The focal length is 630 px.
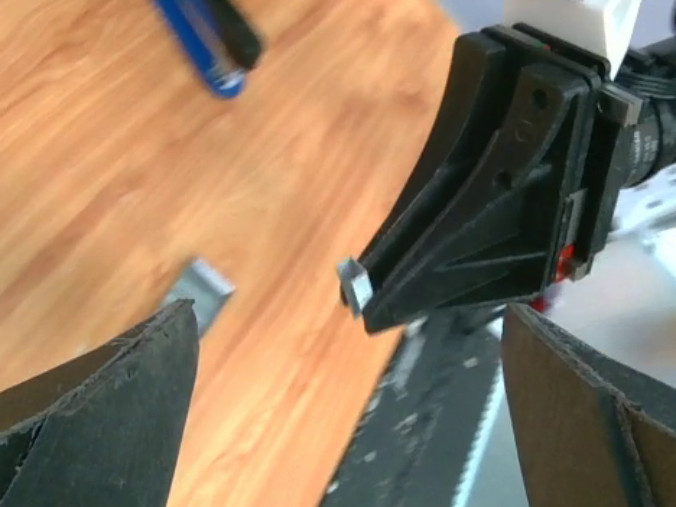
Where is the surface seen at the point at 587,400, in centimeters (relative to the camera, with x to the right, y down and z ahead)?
(3.8, 2.2, 9.4)

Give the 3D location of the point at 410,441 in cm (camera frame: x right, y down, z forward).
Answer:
(6.3, 16.2, 54.2)

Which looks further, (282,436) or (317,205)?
(317,205)

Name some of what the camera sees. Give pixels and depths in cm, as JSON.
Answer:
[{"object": "dark-blue stapler", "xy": [192, 10], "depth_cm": 49.6}]

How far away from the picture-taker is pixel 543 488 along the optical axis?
0.12m

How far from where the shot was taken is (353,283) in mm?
253

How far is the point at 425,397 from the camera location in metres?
0.56

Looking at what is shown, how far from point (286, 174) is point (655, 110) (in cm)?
34.9

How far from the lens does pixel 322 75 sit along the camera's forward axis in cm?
61.0

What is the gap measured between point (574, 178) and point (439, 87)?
0.51 m

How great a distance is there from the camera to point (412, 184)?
25.8 centimetres

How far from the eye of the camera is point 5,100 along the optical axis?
43.2 cm

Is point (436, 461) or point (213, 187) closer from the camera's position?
point (213, 187)

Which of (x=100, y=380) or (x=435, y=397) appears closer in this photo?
(x=100, y=380)

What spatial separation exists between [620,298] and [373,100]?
40.3cm

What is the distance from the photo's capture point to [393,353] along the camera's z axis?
56.3 centimetres

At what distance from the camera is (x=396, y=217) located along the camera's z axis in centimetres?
25.6

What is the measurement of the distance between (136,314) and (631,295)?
2.046 feet
